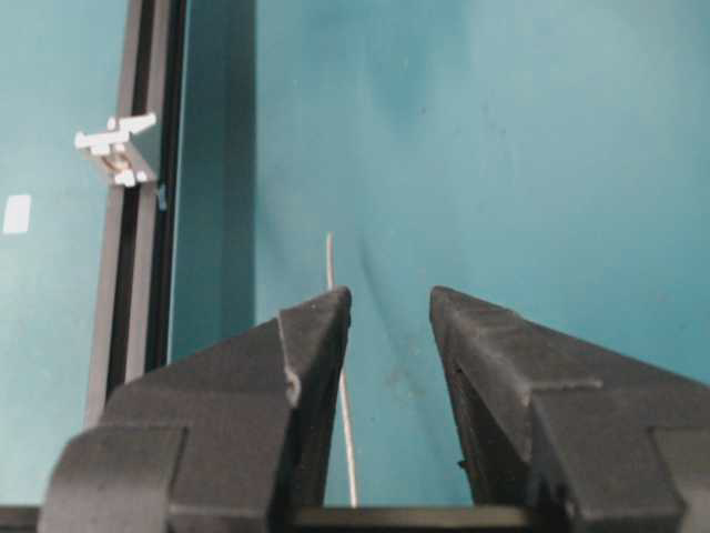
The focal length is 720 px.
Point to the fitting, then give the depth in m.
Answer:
(117, 148), 0.247 m

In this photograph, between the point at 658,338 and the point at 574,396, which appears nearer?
the point at 574,396

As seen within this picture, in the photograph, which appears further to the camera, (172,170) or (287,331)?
(172,170)

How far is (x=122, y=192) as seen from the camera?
0.268 m

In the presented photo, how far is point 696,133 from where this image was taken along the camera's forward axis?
0.950 ft

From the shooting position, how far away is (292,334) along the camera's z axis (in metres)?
0.106

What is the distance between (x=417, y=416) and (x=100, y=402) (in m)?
0.108

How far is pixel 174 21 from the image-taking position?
1.007 ft

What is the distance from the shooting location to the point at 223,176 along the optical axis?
0.309 metres

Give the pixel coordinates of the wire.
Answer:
(346, 434)

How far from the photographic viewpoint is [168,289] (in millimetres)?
267

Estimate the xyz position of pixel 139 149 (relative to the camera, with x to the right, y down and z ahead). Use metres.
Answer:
(-0.074, -0.045, 0.253)

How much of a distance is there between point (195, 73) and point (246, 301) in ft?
0.392

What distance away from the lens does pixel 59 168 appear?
321 millimetres

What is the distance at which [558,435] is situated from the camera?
0.075m

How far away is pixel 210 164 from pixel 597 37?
0.583 feet

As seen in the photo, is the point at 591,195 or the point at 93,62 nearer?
the point at 591,195

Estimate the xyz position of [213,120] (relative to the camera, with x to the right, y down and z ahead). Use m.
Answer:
(-0.061, -0.070, 0.322)

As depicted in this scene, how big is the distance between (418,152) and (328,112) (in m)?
0.045
